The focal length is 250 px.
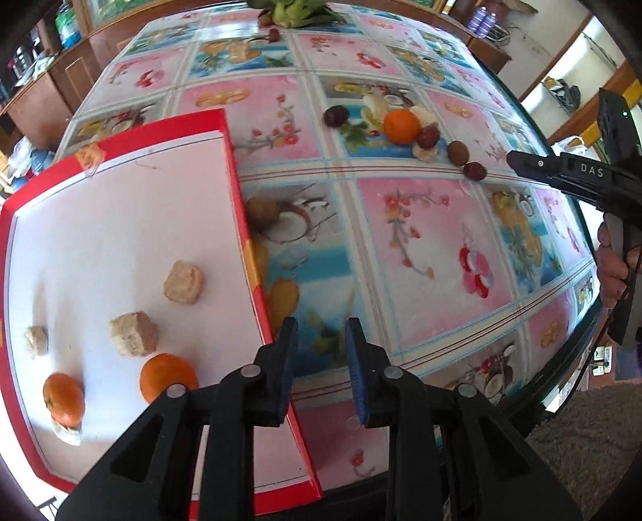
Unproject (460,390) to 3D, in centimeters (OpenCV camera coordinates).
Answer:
(4.7, 4.1, 6.3)

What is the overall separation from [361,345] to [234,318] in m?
0.07

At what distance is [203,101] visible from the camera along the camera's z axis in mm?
181

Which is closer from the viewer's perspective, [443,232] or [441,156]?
[443,232]

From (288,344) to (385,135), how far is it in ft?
0.66

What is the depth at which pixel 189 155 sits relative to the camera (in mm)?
156

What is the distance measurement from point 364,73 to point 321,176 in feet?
0.60

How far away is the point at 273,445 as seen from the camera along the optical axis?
0.376ft

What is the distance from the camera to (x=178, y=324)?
0.406ft

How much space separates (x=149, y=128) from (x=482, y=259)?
0.949 feet

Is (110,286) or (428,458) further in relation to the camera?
(110,286)

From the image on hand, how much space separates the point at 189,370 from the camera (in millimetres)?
103

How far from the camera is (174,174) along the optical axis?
15.0 centimetres

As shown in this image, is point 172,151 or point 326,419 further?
point 172,151

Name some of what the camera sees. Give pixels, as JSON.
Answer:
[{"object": "red-rimmed white tray", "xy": [237, 192]}]

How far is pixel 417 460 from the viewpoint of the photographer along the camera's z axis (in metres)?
0.04

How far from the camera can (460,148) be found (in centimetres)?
19.0

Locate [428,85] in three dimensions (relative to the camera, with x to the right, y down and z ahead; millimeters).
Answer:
(153, -249, 252)
